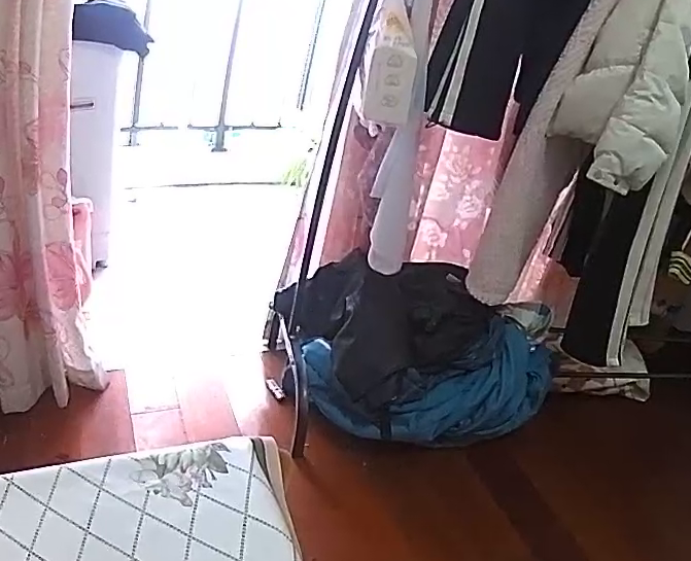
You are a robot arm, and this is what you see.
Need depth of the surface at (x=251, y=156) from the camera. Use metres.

About 2.77 meters.

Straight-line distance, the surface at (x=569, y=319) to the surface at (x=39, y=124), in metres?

About 1.20 meters.

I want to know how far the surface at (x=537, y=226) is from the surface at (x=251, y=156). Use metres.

About 1.79 meters.

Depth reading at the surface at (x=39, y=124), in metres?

About 1.08 meters.

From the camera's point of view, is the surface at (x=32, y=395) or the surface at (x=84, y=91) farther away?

The surface at (x=84, y=91).

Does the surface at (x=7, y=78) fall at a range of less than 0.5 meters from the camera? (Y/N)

N.

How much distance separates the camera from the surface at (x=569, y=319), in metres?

About 1.37 meters.

